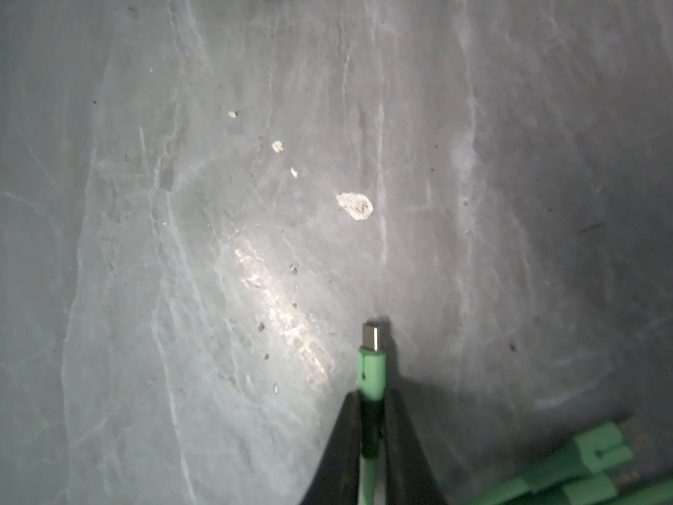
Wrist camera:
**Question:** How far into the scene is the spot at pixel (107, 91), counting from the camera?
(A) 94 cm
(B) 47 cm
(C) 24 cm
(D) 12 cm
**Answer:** (D)

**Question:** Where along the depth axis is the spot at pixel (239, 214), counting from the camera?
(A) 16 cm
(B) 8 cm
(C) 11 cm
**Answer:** (C)

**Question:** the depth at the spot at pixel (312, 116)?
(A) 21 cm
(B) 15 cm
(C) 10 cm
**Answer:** (C)

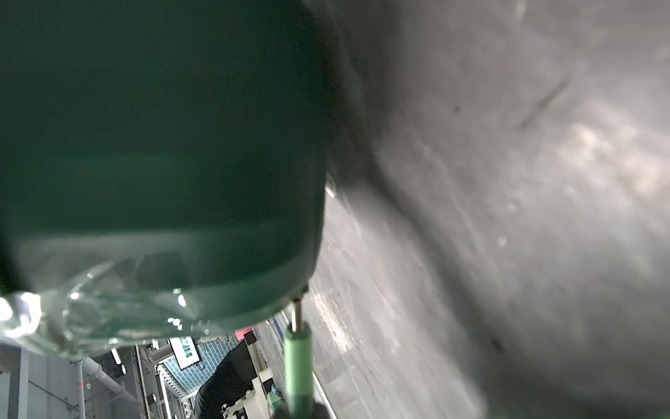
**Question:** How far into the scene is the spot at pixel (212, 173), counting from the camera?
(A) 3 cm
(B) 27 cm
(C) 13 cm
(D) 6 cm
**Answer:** (D)

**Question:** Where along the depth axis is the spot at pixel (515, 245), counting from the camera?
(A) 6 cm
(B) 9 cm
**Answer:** (A)

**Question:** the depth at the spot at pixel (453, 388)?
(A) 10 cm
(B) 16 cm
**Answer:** (A)

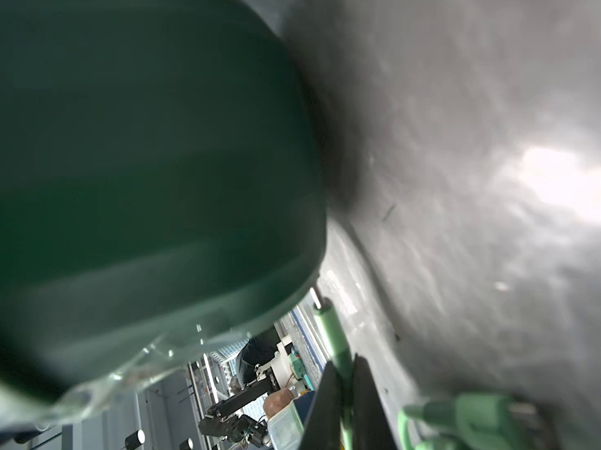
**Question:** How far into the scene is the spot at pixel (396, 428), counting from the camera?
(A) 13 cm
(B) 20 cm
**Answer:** (A)

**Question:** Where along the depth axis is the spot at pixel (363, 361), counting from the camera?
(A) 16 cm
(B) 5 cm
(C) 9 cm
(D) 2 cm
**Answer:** (C)

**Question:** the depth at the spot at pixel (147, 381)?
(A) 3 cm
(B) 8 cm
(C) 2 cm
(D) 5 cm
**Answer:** (B)

